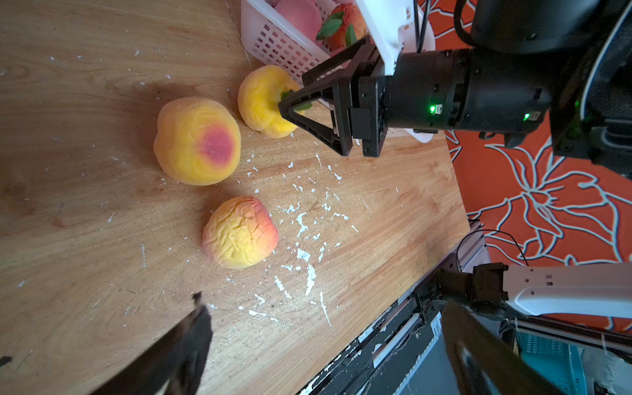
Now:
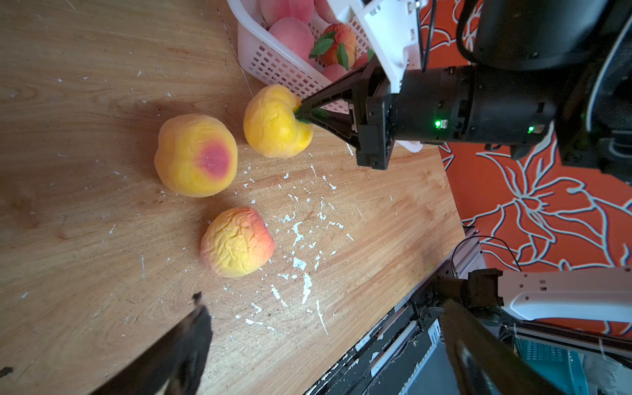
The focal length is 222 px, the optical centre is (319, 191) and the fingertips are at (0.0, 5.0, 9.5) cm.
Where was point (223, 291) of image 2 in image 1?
[226, 281]
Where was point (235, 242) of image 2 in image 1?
[239, 233]
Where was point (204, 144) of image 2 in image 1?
[206, 130]
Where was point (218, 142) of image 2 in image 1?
[221, 128]
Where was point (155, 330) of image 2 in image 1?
[156, 320]
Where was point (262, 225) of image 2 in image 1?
[266, 216]
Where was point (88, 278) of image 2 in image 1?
[86, 267]
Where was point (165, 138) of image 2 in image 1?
[164, 122]
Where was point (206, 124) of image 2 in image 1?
[208, 108]
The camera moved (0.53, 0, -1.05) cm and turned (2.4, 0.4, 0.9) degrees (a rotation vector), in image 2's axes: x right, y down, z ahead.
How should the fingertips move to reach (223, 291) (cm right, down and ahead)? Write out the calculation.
Same point in image 1: (226, 281)
Lens distortion: small
Corrected for the turn = (226, 281) rotated by (-2.4, -0.4, -0.9) degrees = (224, 294)
Disparity in y = 294 - 291 = 3 px, too small to triangulate
Estimated depth ≈ 25.7 cm
Right of the camera ≈ -11.1 cm
Down from the camera ≈ 10.9 cm
Offset = (right, down, depth) - fingertips = (-11.1, 10.9, 25.7) - (0.0, 5.0, 9.5) = (-11.1, 5.9, 16.2) cm
Would the fingertips close on that exact spot? no
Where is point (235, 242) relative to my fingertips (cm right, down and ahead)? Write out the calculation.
Same point in image 1: (239, 233)
Lens distortion: small
Corrected for the turn = (239, 233) rotated by (-2.4, -0.4, -0.9) degrees = (237, 244)
Disparity in x = 237 - 235 = 2 px, too small to triangulate
Estimated depth ≈ 21.4 cm
Right of the camera ≈ -8.1 cm
Down from the camera ≈ 4.6 cm
Offset = (right, down, depth) - fingertips = (-8.1, 4.6, 21.4) - (0.0, 5.0, 9.5) = (-8.1, -0.4, 11.9) cm
Would the fingertips close on that exact spot? no
